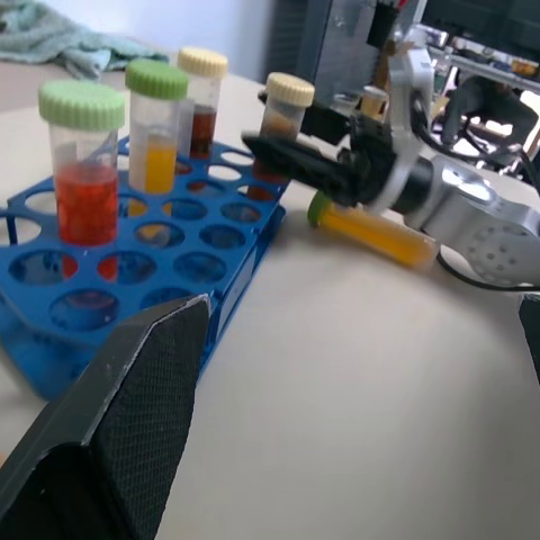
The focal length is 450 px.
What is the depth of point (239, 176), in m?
0.38
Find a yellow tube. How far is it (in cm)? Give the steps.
Pixel: (398, 242)
Edge pixels: (311, 205), (434, 258)
Size in the image = √((434 − 311)² + (258 − 205)²) = 134 px
Real size ≈ 11.4 cm
Depth = focal length × real size / size in the image = 450 × 11.4 / 134 = 38.3 cm
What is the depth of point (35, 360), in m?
0.21
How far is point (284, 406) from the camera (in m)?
0.23
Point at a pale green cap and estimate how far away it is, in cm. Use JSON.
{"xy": [81, 106], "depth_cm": 18.7}
